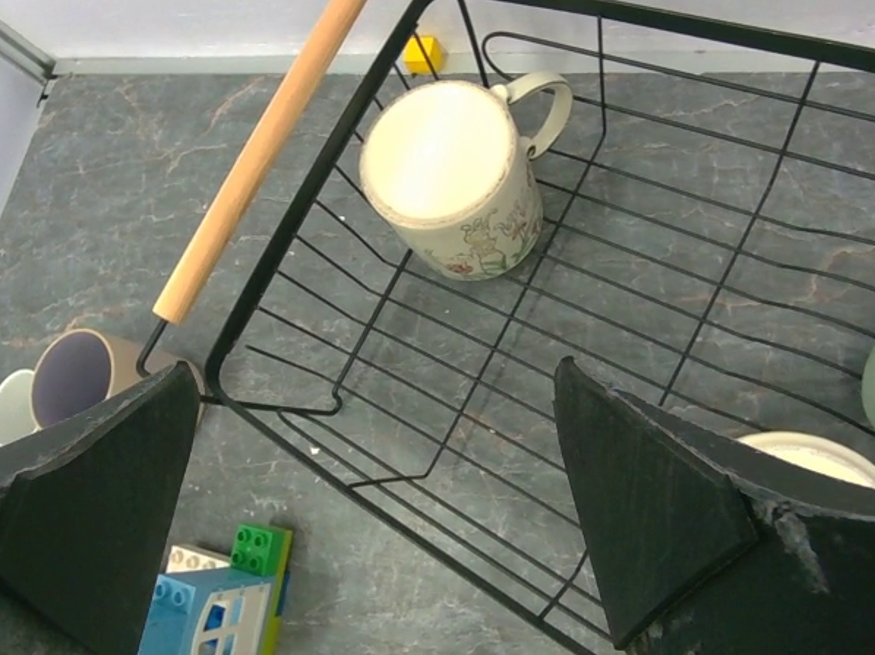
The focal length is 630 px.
Does the hand show up to the left of the cream ceramic mug at [449, 187] in the frame? Format: JSON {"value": true}
Will the fingertips go beyond the cream ceramic mug at [449, 187] if the gripper is pushed forward 0.4 m? Format: JSON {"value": true}
